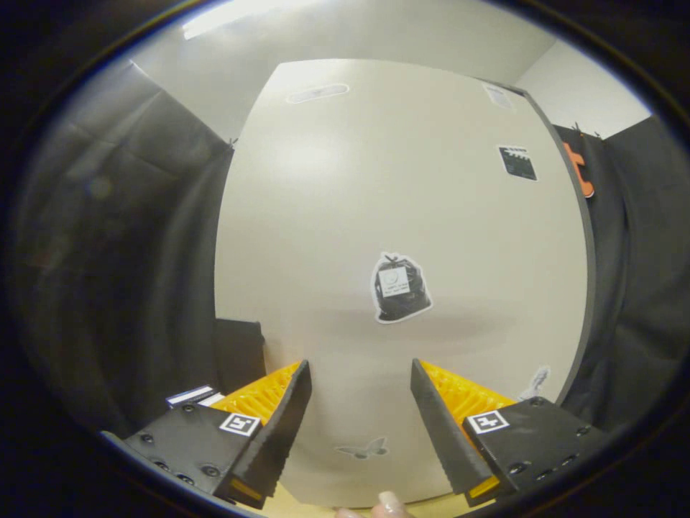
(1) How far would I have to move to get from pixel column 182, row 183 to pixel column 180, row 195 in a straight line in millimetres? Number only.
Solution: 47
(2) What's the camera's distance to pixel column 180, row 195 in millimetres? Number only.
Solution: 581
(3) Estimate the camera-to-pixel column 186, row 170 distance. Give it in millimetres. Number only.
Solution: 582
